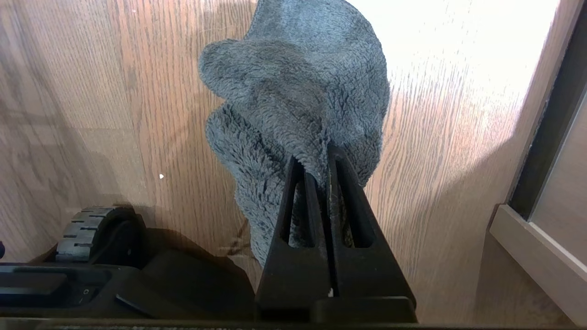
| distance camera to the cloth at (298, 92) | 136 millimeters. |
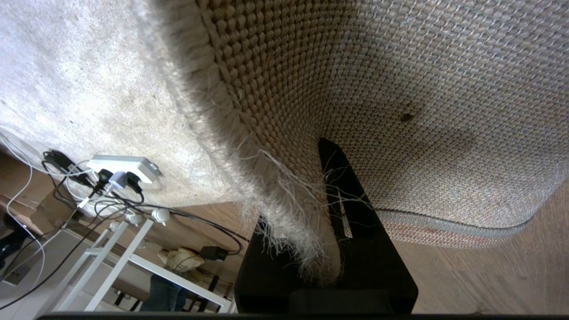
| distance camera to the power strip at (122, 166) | 631 millimeters. |
